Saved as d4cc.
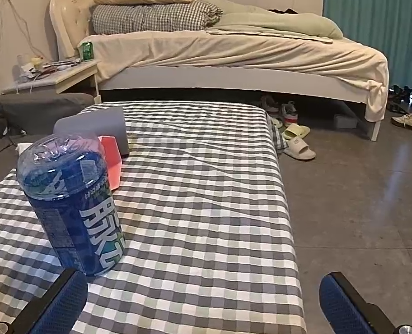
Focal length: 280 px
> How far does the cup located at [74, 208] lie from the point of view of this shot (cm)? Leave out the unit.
17.9
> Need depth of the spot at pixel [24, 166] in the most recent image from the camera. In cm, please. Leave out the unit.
17.8
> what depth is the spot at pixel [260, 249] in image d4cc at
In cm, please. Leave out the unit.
24.3
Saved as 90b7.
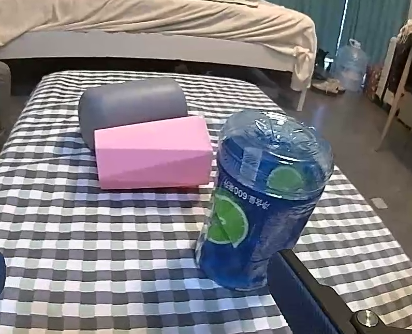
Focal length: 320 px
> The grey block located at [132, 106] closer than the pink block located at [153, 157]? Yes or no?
no
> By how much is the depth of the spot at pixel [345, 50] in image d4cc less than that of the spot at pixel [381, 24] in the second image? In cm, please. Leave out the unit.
147.2
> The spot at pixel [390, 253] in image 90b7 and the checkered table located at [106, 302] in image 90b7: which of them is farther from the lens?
spot at pixel [390, 253] in image 90b7
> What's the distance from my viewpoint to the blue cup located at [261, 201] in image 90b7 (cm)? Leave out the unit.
16.9
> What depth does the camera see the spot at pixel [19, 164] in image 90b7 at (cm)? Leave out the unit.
27.4
